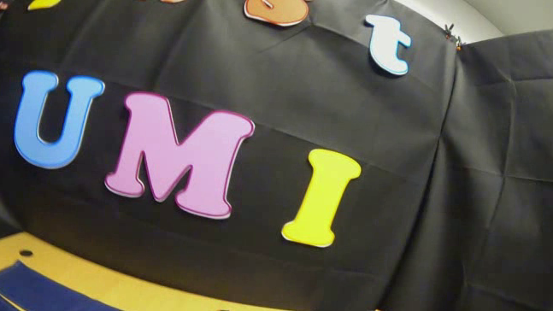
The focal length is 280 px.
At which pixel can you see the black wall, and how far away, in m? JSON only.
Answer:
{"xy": [520, 202], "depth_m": 0.553}

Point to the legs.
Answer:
(31,308)

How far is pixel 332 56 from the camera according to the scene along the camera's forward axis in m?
0.827

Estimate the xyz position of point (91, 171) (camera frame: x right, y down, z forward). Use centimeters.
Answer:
(-55.3, 3.1, 68.4)

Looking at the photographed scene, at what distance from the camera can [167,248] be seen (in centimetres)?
71.2

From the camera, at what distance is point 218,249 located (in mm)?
732

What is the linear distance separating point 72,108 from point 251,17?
2.158 feet

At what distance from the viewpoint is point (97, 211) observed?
685mm

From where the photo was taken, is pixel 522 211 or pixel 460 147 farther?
pixel 460 147

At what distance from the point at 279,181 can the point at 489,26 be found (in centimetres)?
168.4

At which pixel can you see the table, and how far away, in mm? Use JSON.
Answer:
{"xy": [126, 282], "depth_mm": 662}

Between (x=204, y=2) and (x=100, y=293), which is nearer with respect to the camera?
(x=100, y=293)

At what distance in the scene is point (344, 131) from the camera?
0.808m

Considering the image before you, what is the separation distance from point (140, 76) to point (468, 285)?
47.11 inches

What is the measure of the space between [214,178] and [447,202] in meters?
0.747

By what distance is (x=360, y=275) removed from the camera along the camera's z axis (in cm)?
79.0

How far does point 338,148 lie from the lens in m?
0.800

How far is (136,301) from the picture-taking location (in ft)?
1.891

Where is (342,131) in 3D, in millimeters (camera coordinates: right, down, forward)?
(197, -86, 807)
